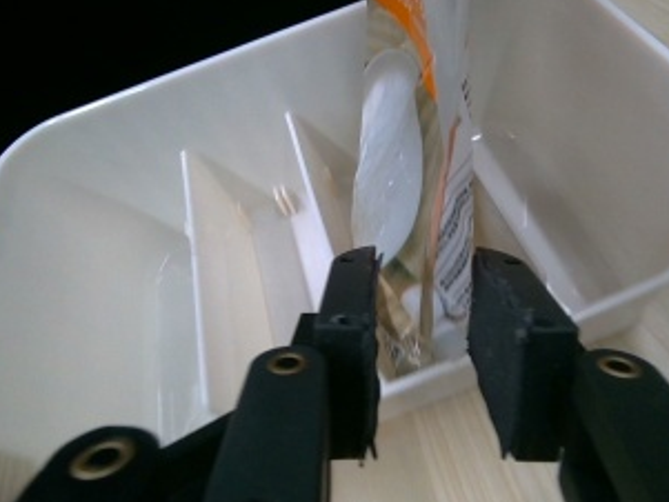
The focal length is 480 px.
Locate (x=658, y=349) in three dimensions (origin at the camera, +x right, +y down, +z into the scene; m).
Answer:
(0.126, 0.038, 0.176)

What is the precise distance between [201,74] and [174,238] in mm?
95

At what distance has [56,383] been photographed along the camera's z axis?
0.176 metres

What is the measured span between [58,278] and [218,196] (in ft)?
0.255

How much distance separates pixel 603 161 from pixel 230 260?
0.169 m

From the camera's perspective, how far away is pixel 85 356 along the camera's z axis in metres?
0.195

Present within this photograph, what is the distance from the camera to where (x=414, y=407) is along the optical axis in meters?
0.187

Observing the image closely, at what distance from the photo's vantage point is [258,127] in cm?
22.6

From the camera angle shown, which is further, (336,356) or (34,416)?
(34,416)

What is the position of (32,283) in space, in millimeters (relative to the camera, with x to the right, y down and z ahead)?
(-110, 12, 186)

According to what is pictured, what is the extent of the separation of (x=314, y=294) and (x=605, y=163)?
0.140 m

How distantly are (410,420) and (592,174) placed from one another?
0.425ft

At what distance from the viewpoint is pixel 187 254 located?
264mm

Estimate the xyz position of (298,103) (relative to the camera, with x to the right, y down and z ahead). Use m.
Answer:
(-0.016, -0.067, 0.221)

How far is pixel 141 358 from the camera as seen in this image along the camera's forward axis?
0.741ft

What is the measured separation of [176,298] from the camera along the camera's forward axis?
252 millimetres

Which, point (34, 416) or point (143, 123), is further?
point (143, 123)

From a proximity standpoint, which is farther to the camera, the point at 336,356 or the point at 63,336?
the point at 63,336

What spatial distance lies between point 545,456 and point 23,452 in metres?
0.151

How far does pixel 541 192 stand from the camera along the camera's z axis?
0.231 metres

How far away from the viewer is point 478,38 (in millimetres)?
223

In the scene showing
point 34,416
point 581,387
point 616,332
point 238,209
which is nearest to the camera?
point 581,387

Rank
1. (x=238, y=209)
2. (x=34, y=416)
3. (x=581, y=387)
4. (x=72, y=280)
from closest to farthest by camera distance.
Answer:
(x=581, y=387), (x=34, y=416), (x=72, y=280), (x=238, y=209)
